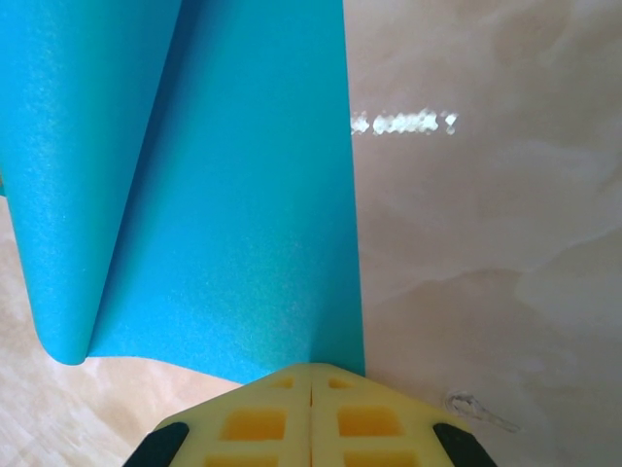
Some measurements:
Query: Depth to the spot at (306, 124), please.
Result: Approximately 7.4 centimetres
Query: Depth to the spot at (372, 312), please.
Result: Approximately 8.1 centimetres
Query: Depth to the spot at (466, 15), please.
Result: Approximately 5.7 centimetres
